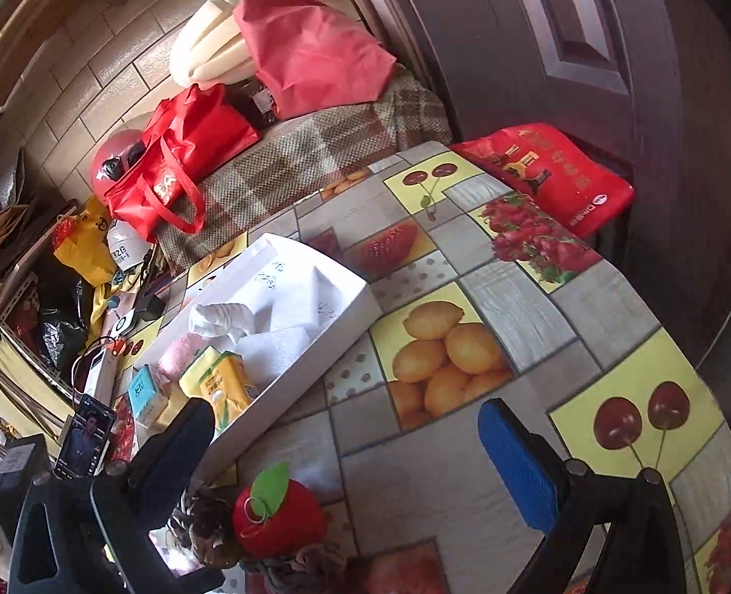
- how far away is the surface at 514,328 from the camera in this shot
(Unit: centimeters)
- Approx. 24.0 cm
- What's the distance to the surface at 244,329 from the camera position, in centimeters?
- Approx. 34.7 cm
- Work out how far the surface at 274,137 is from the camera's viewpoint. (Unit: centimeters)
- Approx. 59.6 cm
